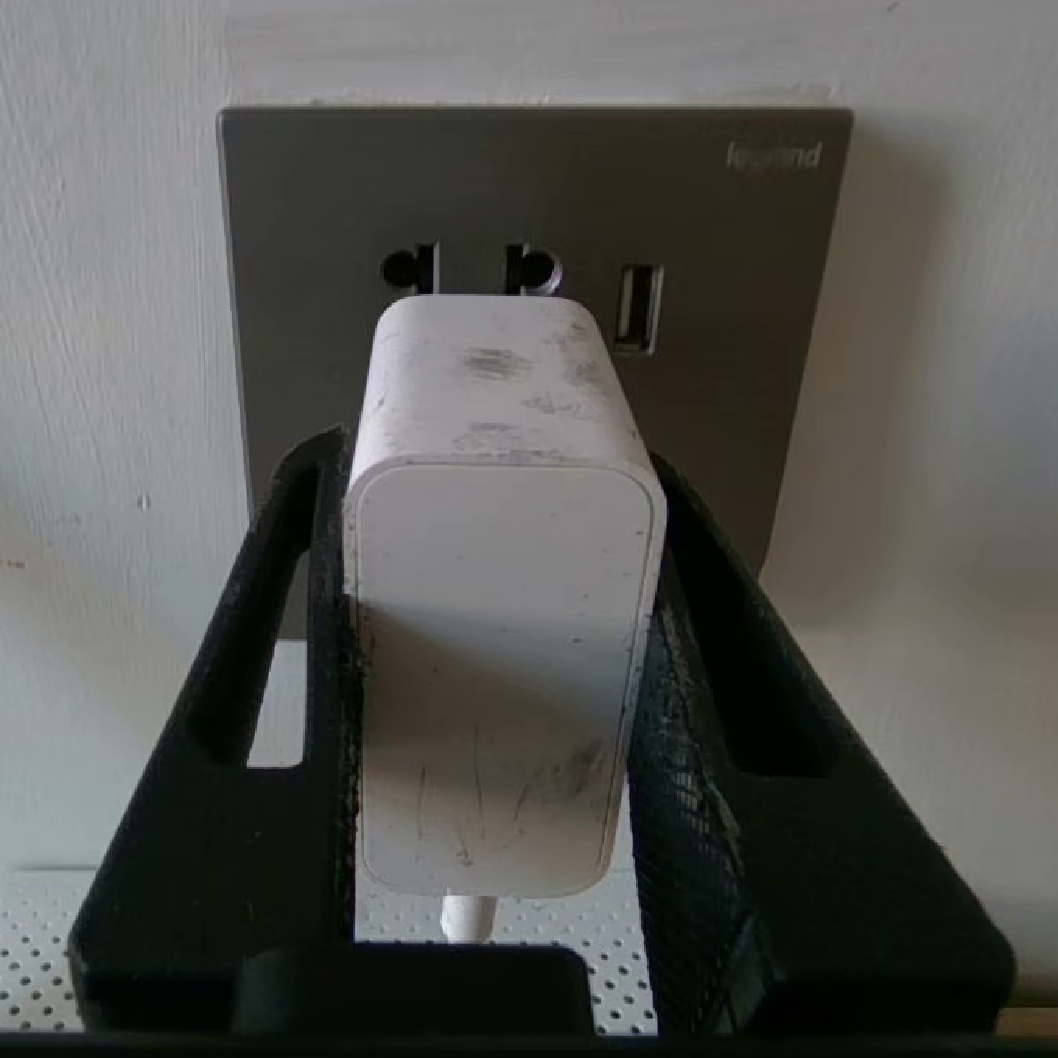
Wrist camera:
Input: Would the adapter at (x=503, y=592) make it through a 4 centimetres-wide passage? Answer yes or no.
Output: yes
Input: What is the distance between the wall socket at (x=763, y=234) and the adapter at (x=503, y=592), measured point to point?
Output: approximately 7.7 centimetres
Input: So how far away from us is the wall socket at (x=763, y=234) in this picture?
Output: approximately 13.9 centimetres
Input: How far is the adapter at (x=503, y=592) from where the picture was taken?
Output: approximately 9.2 centimetres
